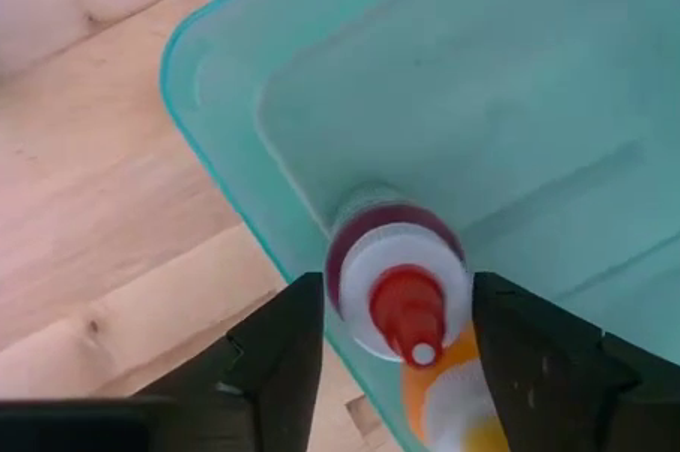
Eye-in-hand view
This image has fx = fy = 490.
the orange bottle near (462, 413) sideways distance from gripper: right 1 cm
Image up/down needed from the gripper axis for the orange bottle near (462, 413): down
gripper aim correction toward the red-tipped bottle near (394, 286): left 0 cm and up 1 cm
